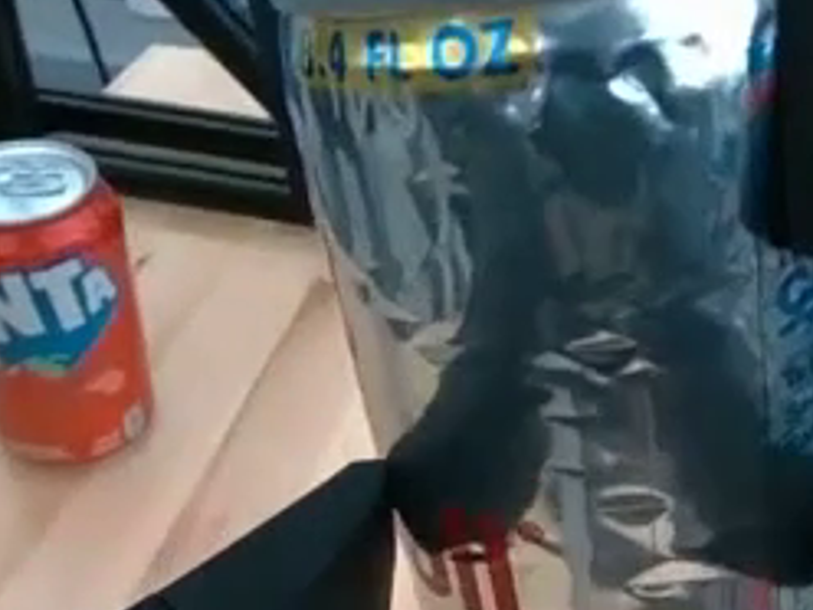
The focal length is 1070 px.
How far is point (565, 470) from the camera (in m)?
0.091
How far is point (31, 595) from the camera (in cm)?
39.0
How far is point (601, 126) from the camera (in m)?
0.079
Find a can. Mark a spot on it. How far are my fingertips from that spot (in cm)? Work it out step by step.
Where the fingertips would meet: at (642, 499), depth ≈ 10.9 cm
Can: at (31, 247), depth ≈ 36.9 cm
Forward = object depth - fingertip depth = 36.9 - 10.9 = 26.0 cm
Right of the fingertips ≈ -18.8 cm
Down from the fingertips ≈ -4.3 cm
Straight-line distance = √(forward² + right² + down²) = √(26.0² + (-18.8)² + (-4.3)²) = 32.4 cm
